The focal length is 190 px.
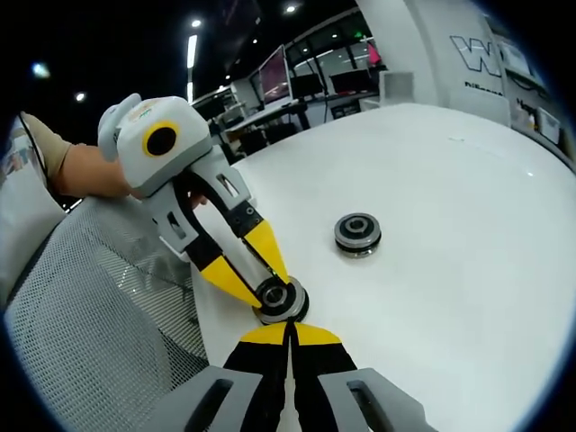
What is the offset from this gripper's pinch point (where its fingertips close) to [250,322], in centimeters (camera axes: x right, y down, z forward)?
(-3.7, 1.6, 1.5)

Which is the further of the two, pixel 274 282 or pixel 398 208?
pixel 398 208

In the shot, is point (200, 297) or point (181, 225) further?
point (200, 297)

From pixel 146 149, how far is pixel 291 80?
0.634m

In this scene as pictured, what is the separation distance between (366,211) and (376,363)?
0.510 feet

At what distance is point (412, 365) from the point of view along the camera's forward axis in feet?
0.253

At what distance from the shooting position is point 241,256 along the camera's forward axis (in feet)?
0.680

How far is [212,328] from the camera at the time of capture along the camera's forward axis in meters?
0.144

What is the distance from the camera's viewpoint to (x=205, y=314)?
15.8cm

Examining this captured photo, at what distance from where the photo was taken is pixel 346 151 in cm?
35.0

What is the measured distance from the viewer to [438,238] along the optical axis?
13.9 cm

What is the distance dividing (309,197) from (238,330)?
0.187 metres

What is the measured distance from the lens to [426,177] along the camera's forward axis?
212 mm

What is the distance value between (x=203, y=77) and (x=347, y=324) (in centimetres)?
500.9

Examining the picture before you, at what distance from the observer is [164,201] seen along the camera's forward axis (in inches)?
4.58

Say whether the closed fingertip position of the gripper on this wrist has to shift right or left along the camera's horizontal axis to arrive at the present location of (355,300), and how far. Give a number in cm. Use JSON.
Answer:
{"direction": "right", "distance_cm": 4.5}

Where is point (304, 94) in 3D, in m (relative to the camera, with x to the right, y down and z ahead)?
(0.194, -1.804, 2.092)

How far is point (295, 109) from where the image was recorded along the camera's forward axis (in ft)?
2.041

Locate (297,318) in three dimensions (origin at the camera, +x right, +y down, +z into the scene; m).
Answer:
(0.005, 0.063, 0.124)

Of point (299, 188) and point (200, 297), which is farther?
point (299, 188)

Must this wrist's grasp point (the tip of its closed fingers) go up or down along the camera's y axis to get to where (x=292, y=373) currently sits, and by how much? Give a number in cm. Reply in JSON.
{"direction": "down", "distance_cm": 3.5}

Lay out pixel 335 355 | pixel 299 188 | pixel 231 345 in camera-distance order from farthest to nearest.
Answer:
pixel 299 188 > pixel 231 345 > pixel 335 355

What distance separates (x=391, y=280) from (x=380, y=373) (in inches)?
2.85

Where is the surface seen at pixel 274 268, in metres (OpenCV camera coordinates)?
(-0.012, 0.029, 0.136)

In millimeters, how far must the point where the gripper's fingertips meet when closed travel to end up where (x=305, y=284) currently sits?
34

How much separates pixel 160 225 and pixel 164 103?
85 mm

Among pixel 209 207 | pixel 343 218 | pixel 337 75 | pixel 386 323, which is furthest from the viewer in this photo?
pixel 337 75
